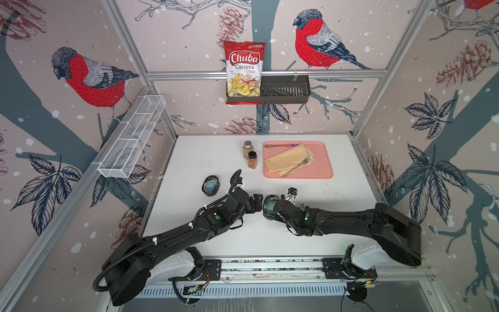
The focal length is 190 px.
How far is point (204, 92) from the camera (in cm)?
104.9
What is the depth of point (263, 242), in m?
0.825
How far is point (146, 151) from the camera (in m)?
0.972
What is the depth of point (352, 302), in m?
0.683
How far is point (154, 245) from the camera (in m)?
0.445
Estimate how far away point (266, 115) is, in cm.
117.2
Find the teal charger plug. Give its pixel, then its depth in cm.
(210, 187), 95.7 cm
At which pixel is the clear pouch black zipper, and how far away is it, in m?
(210, 185), 0.969 m
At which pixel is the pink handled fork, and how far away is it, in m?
(307, 159), 1.076 m
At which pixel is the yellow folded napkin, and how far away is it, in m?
(283, 159), 1.092 m
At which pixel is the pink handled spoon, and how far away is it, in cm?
(269, 146), 116.0 cm
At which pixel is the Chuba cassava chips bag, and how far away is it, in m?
(244, 65), 0.839 m
